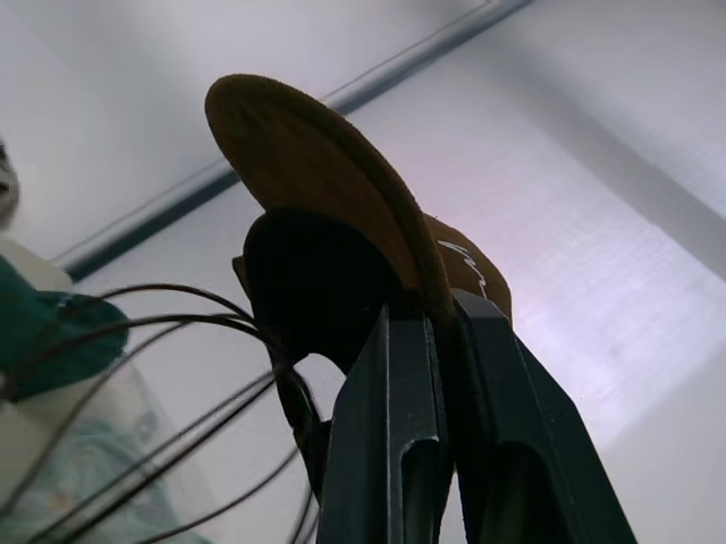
[request] What depth does the camera see pixel (290,141) at? In centimeters, please. Just the number.
[reply] 10.3
[request] Judging by depth only, is pixel (580,427) nearer to the viewer than the cap at pixel (328,183)? Return a boolean.
[reply] true
[request] Tell me if pixel (551,382) is beyond 3 cm from the camera. Return a boolean.
[reply] true
